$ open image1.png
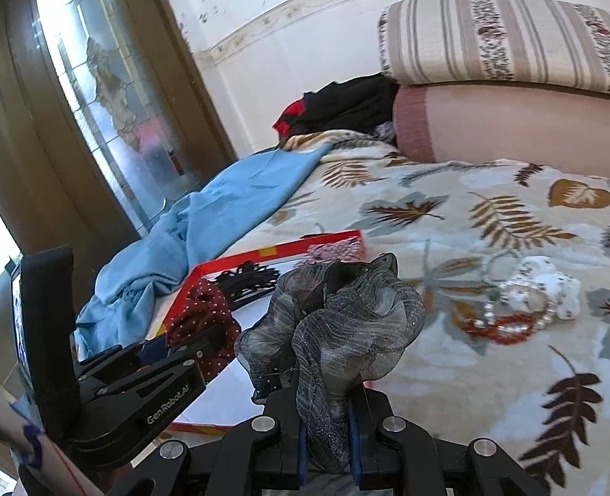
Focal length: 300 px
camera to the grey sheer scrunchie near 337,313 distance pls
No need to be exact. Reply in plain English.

The distance between the lens and the grey sheer scrunchie near 337,313 is 10 cm.

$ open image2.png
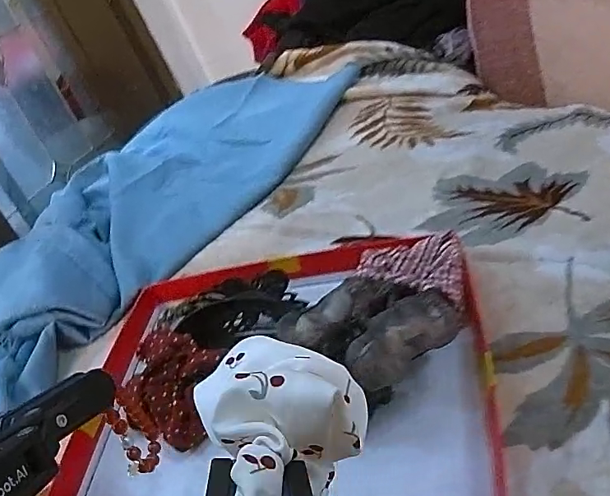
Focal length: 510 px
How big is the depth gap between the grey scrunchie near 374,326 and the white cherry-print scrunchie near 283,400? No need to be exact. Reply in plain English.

The front-to-back separation from the white cherry-print scrunchie near 283,400 back to the grey scrunchie near 374,326 is 13 cm.

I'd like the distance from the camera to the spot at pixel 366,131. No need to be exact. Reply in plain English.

The distance from the camera to the spot at pixel 366,131 is 60 cm.

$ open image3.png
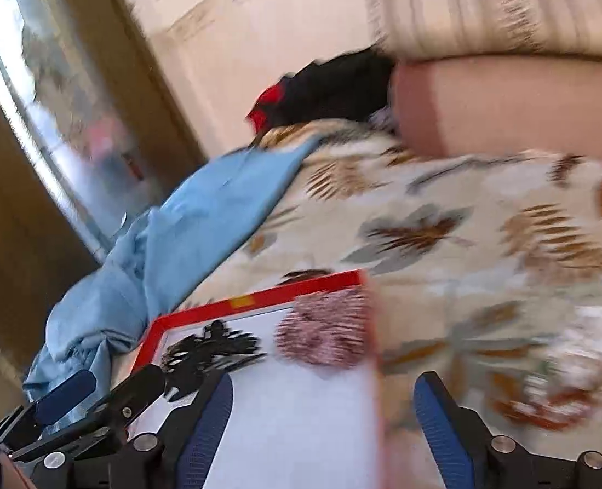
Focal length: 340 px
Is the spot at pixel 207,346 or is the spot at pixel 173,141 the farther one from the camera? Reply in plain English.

Measured from the camera, the farther of the spot at pixel 207,346 and the spot at pixel 173,141 is the spot at pixel 173,141.

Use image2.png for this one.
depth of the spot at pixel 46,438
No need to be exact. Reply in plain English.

From the lens, the spot at pixel 46,438 is about 14 cm away.

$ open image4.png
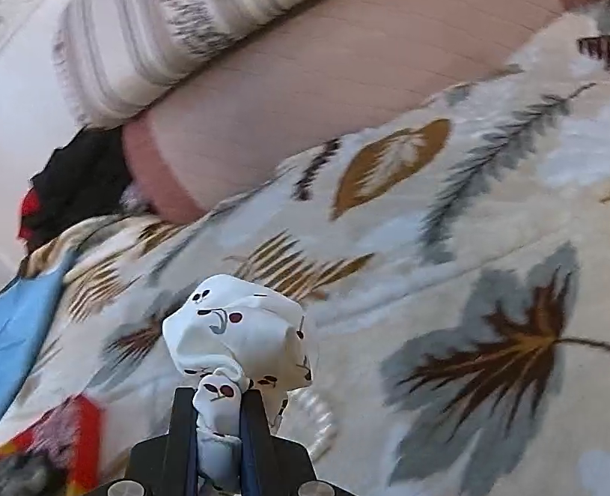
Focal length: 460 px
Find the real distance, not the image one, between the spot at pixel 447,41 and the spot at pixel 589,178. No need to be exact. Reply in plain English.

The estimated distance from the spot at pixel 589,178 to the spot at pixel 447,41 is 31 cm.

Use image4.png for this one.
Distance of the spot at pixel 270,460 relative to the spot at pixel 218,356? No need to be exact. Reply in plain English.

The direct distance between the spot at pixel 218,356 and the spot at pixel 270,460 works out to 4 cm.

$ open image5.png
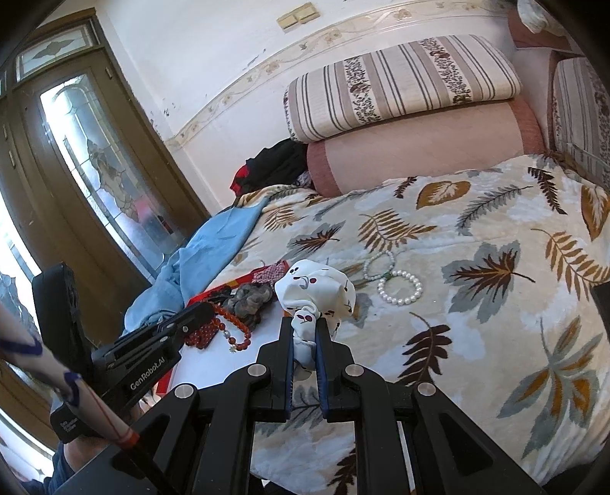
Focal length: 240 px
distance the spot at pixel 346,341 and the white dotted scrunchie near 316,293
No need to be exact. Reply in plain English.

The distance separating the spot at pixel 346,341 and the white dotted scrunchie near 316,293 is roughly 20 cm.

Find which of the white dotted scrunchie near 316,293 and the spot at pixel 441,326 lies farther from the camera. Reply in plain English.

Between the white dotted scrunchie near 316,293 and the spot at pixel 441,326, the more distant from the lens is the spot at pixel 441,326.

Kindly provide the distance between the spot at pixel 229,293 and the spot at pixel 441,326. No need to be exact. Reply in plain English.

Measured point to point, the spot at pixel 229,293 and the spot at pixel 441,326 are 38 cm apart.

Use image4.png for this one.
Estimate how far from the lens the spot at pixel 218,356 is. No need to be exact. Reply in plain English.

The camera is separated from the spot at pixel 218,356 by 12 cm.

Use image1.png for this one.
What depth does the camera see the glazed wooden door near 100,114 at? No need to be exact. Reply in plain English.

In camera coordinates, the glazed wooden door near 100,114 has a depth of 85 cm.

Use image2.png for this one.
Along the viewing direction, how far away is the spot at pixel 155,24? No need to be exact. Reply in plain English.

The depth of the spot at pixel 155,24 is 121 cm.

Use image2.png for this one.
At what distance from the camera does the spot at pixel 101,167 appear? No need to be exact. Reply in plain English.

The camera's distance to the spot at pixel 101,167 comes out to 79 cm.

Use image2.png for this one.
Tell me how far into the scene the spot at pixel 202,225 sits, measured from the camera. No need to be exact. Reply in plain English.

From the lens, the spot at pixel 202,225 is about 51 cm away.

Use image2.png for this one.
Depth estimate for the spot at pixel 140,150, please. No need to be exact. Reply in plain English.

The depth of the spot at pixel 140,150 is 81 cm.

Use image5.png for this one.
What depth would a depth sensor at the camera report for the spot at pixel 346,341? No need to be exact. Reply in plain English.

From the lens, the spot at pixel 346,341 is about 29 cm away.

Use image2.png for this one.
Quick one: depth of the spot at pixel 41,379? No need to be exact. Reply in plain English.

From where the picture was taken, the spot at pixel 41,379 is about 37 cm away.

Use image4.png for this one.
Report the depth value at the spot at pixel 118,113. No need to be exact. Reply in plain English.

The estimated depth of the spot at pixel 118,113 from the camera is 63 cm.

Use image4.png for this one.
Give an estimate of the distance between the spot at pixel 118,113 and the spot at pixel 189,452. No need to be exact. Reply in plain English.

In the real scene, the spot at pixel 118,113 and the spot at pixel 189,452 are separated by 65 cm, point to point.

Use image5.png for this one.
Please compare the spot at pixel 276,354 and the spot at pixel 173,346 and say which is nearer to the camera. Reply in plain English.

Of the spot at pixel 173,346 and the spot at pixel 276,354, the one nearer the lens is the spot at pixel 276,354.

